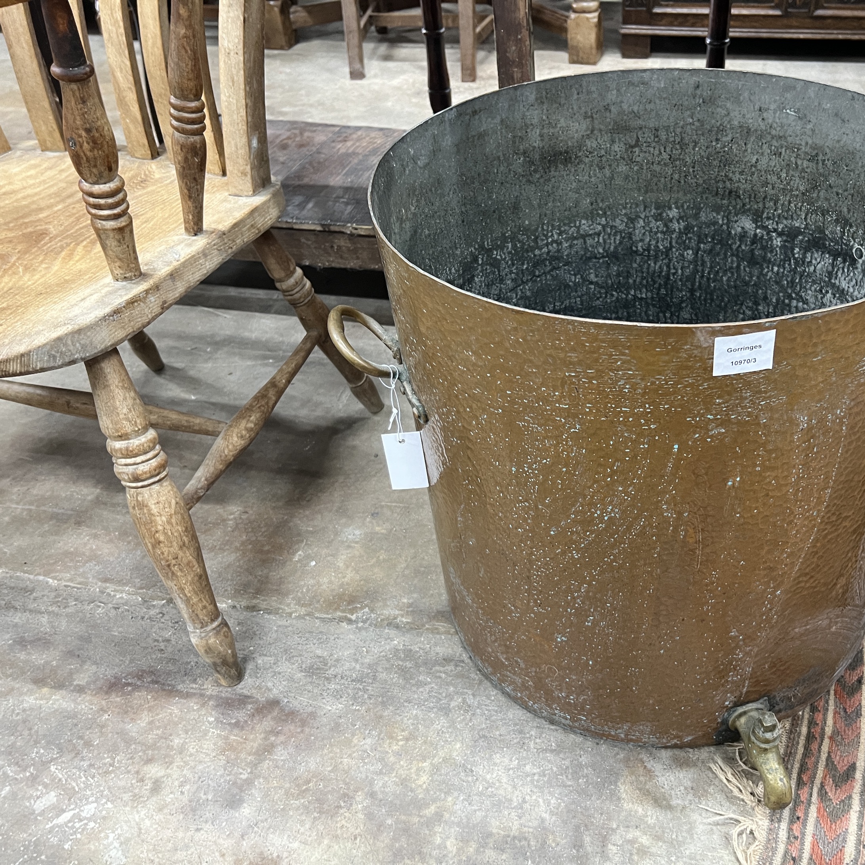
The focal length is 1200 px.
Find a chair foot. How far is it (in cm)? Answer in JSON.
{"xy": [160, 512], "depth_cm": 127.5}
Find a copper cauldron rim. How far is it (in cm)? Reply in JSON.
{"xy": [688, 326], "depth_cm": 94.9}
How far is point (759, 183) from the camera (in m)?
1.443
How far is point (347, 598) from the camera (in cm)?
149.6
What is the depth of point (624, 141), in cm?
144.4
